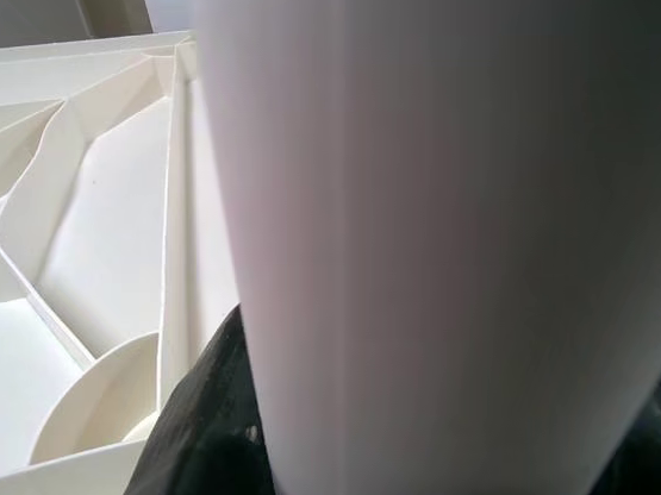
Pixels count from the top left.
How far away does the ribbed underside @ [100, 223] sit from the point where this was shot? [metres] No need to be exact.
0.23 metres
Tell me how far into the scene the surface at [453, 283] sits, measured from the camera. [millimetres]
47 millimetres
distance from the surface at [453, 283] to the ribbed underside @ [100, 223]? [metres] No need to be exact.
0.22 metres
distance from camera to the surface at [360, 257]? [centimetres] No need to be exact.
5 centimetres
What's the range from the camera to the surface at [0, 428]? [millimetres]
140 millimetres
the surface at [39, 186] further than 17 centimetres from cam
yes
